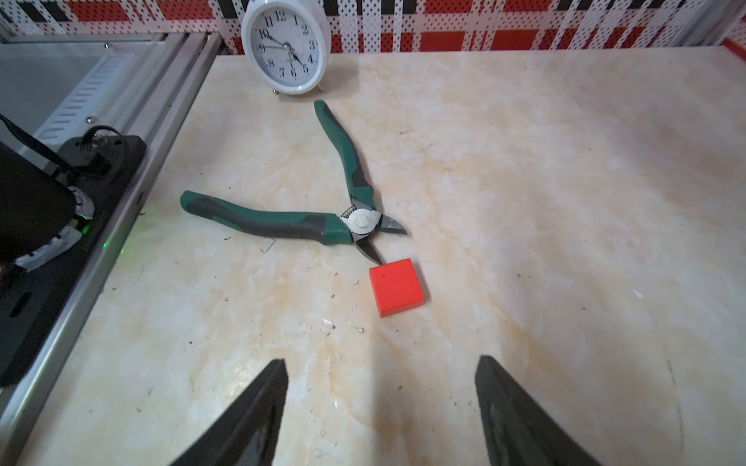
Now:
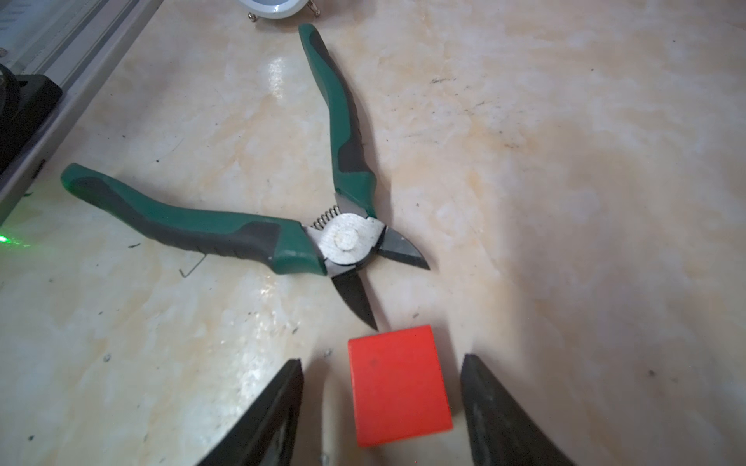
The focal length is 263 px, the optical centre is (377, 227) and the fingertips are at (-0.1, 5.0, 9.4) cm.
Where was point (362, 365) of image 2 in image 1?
[377, 278]
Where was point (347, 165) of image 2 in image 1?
[358, 183]
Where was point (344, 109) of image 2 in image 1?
[351, 151]
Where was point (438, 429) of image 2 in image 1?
[419, 300]
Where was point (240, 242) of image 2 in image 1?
[303, 227]
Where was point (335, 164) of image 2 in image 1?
[349, 183]
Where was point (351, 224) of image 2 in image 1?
[363, 214]
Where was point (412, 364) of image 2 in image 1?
[402, 275]
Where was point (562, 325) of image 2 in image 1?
[476, 257]
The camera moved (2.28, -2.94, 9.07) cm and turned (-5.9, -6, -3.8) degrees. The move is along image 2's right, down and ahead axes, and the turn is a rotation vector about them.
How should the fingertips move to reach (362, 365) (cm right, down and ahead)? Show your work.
In image 1: (377, 278)
Lens distortion: small
Corrected for the turn = (377, 278) rotated by (5.9, 6, 3.8) degrees = (402, 251)
Disparity in y = 251 − 365 = -114 px
Pixels from centre = 251 − 227 = 24 px
Depth = (focal length × move down − pixels from centre × move ahead) ÷ disparity = (263 × (-2.94) − 24 × 9.07) ÷ (-114) = (-773.22 − 217.68) ÷ (-114) = -990.9 ÷ (-114) = 8.7 cm
Right of the camera ≈ -0.5 cm
Down from the camera ≈ 4.3 cm
Offset = (right, down, depth) − fingertips = (-0.5, 4.3, 8.7) − (-0.1, 5.0, 9.4) = (-0.4, -0.7, -0.7) cm
Between the fingers? yes
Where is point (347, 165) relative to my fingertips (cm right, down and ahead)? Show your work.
In image 1: (358, 183)
Lens distortion: small
Corrected for the turn = (358, 183) rotated by (5.9, 6, 3.8) degrees = (389, 154)
Disparity in x = 389 − 347 = 42 px
Pixels from centre = 389 − 377 = 12 px
Depth = (focal length × move right − pixels from centre × move ahead) ÷ disparity = (263 × 2.28 − 12 × 9.07) ÷ 42 = (599.64 − 108.84) ÷ 42 = 490.8 ÷ 42 = 11.7 cm
Right of the camera ≈ -1.4 cm
Down from the camera ≈ -2.6 cm
Offset = (right, down, depth) − fingertips = (-1.4, -2.6, 11.7) − (-0.1, 5.0, 9.4) = (-1.3, -7.6, 2.3) cm
Between the fingers? no
